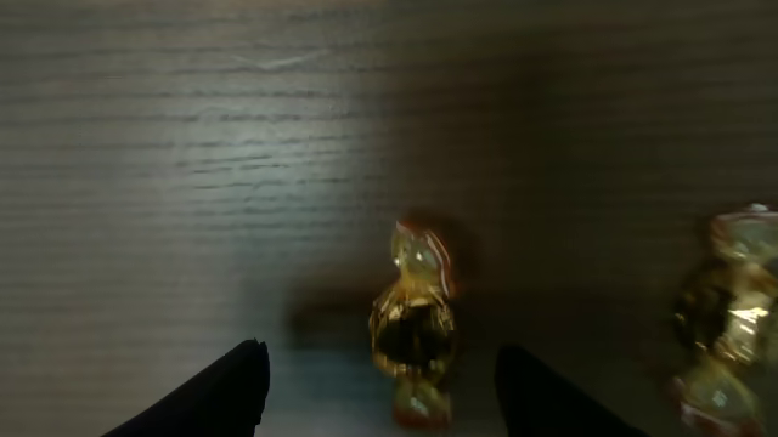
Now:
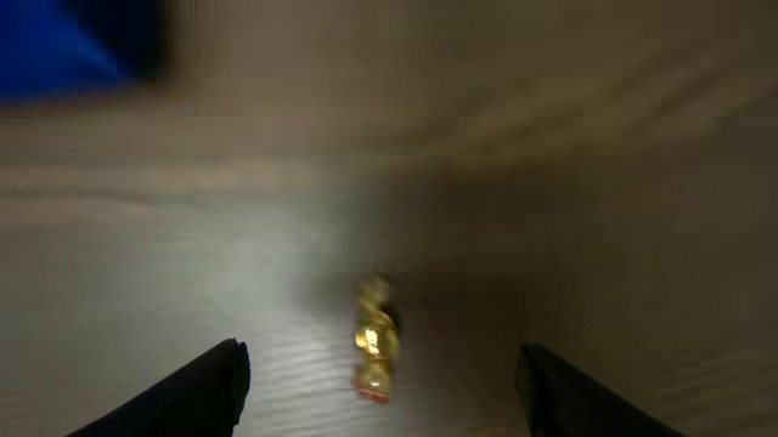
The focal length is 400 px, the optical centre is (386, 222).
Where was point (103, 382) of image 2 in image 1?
[174, 299]
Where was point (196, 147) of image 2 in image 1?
out of view
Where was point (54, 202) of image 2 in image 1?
out of view
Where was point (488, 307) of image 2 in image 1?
out of view
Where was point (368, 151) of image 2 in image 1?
out of view
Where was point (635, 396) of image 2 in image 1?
out of view
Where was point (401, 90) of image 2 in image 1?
out of view
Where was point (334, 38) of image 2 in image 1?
out of view
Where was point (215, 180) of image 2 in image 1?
out of view
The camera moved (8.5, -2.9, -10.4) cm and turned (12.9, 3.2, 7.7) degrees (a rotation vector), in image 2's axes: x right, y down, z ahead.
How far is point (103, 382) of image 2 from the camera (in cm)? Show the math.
Same point in image 1: (174, 299)
Lens distortion: small
Corrected for the turn = (174, 299) rotated by (-12.9, -3.2, -7.7) degrees = (145, 436)
Shift in y = 436 − 382 = 54 px
Pixels from centre = 436 − 222 = 214 px
Depth = (focal length × move down − pixels from centre × move ahead) / shift = (400 × (-2.9) − 214 × (-10.4)) / 54 = (-1160 − (-2225.6)) / 54 = 1065.6 / 54 = 19.7 cm
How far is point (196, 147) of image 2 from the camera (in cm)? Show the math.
Same point in image 1: out of view, so can't triangulate
Estimated depth ≈ 21.1 cm
